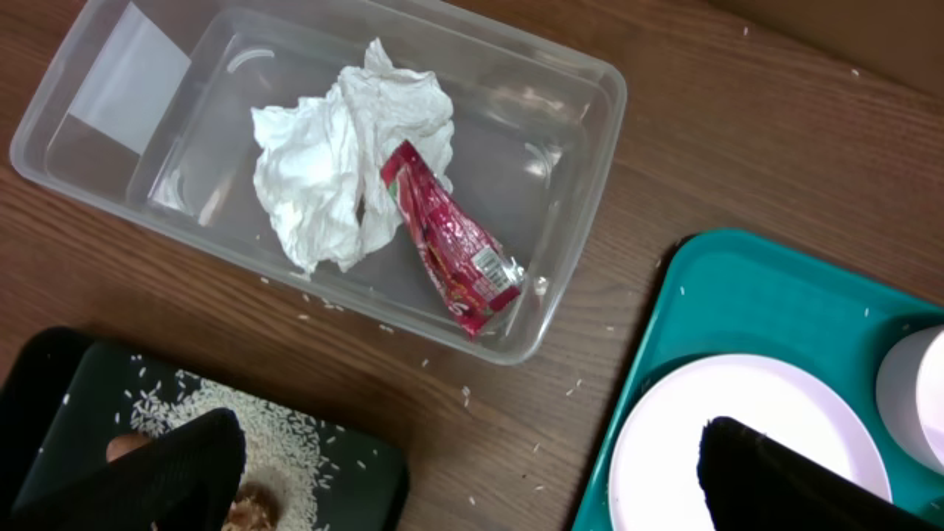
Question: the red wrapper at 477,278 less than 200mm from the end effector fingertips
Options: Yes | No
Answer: No

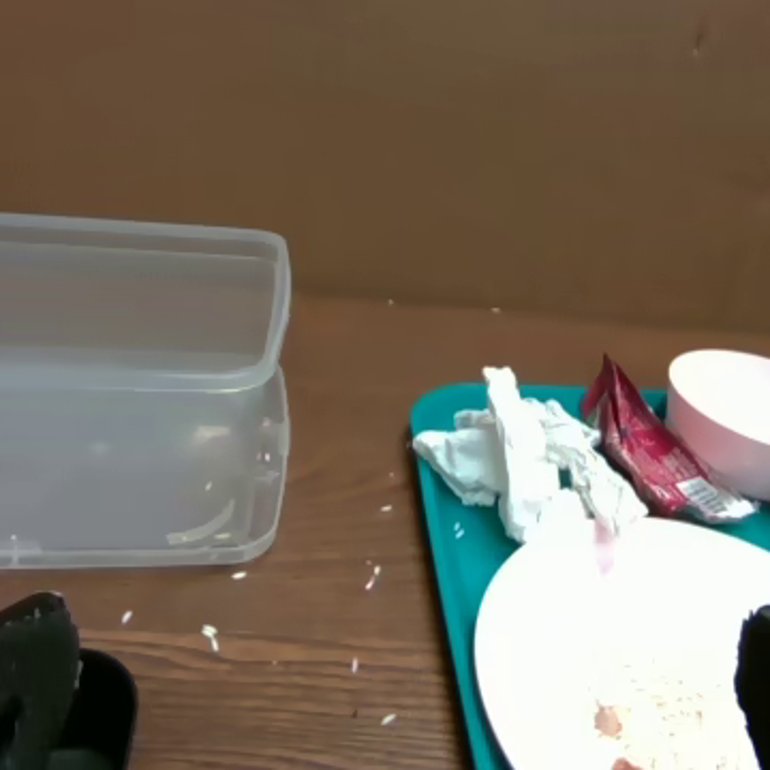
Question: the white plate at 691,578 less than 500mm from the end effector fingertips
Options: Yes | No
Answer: Yes

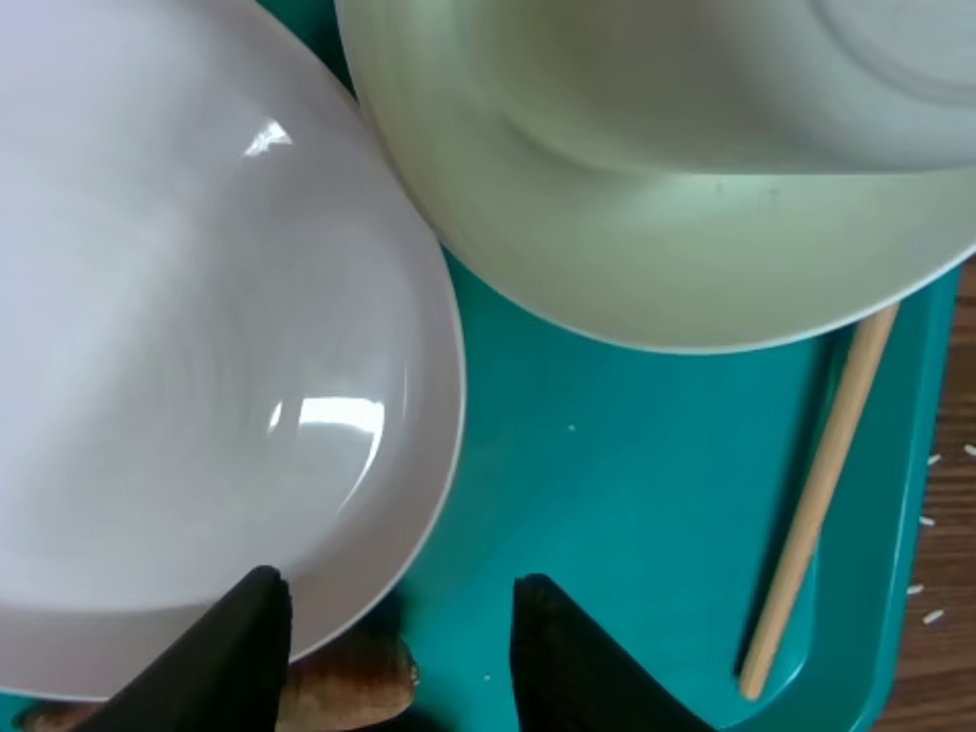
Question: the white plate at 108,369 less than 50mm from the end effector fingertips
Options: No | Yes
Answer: No

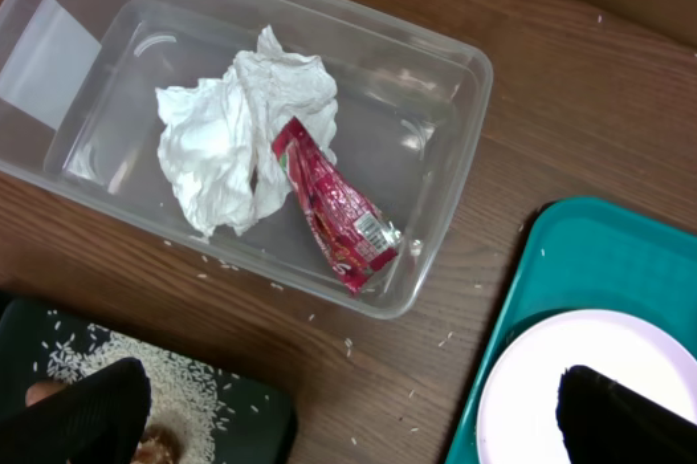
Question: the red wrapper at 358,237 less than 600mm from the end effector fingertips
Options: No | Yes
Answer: Yes

